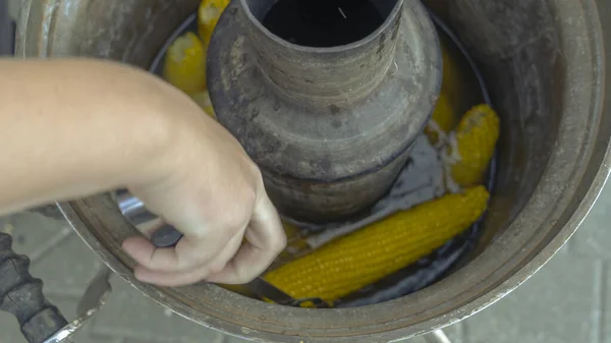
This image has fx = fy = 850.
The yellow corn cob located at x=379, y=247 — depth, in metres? Approximately 0.686 metres.
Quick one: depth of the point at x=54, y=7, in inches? Roughly 24.6 inches from the viewpoint.
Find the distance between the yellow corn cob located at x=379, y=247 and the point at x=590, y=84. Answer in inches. ~8.1 inches
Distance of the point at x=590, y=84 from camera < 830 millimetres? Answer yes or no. yes
